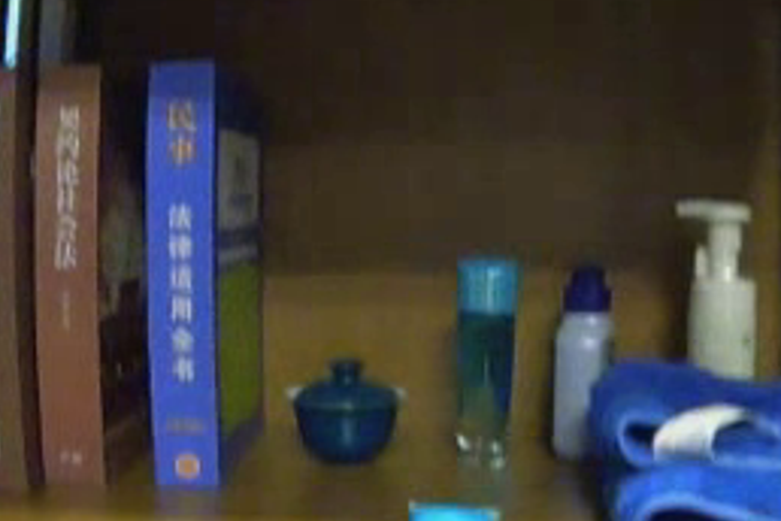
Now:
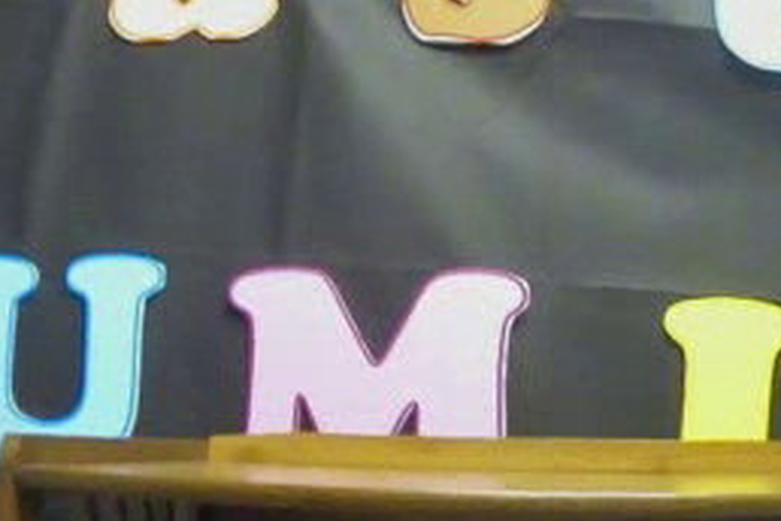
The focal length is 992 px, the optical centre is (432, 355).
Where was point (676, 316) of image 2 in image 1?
out of view
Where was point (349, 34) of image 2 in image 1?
out of view
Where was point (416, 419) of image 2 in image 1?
hidden
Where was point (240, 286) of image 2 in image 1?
out of view
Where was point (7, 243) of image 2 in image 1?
out of view
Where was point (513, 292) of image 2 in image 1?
out of view
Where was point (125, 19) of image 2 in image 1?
out of view
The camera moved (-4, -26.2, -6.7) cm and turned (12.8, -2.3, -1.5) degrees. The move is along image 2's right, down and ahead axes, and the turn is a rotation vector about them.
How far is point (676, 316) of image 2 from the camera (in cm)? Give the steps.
In image 1: out of view, so can't triangulate
Estimated depth ~ 110.7 cm
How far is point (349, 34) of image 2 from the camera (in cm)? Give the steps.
In image 1: out of view, so can't triangulate
Estimated depth ~ 120.6 cm
